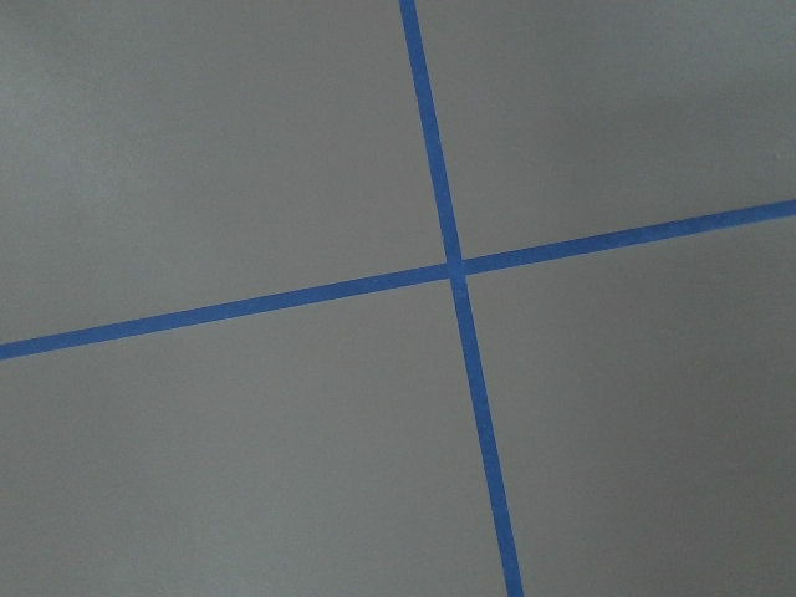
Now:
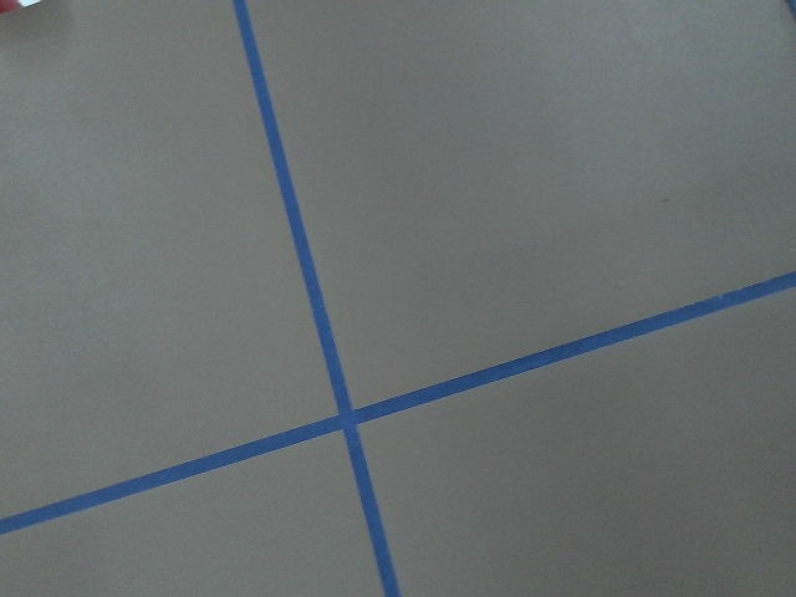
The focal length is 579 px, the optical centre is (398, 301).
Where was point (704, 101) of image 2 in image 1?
out of view
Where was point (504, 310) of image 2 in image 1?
[644, 170]
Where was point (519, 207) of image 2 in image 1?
[678, 53]
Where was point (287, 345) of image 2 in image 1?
[397, 180]
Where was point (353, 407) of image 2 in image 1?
[463, 257]
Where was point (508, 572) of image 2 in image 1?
[607, 444]
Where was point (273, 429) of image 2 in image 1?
[373, 270]
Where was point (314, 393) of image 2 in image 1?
[421, 237]
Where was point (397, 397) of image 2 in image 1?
[512, 251]
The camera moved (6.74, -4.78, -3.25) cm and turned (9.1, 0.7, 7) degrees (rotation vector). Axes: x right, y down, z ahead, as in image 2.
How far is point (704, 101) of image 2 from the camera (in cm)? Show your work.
Same point in image 1: out of view, so can't triangulate
Depth by eye ≈ 42.4 cm
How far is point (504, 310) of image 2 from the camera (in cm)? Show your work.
Same point in image 1: (644, 170)
Lens distortion: small
Corrected for the turn = (644, 170) rotated by (-9.1, -0.7, -7) degrees = (618, 237)
Parallax in x = 618 − 504 = 114 px
Pixels from centre = 618 − 398 = 220 px
Depth = (focal length × move right − pixels from centre × move ahead) / parallax = (579 × 6.74 − 220 × (-3.25)) / 114 = (3902.46 − (-715)) / 114 = 4617.46 / 114 = 40.5 cm
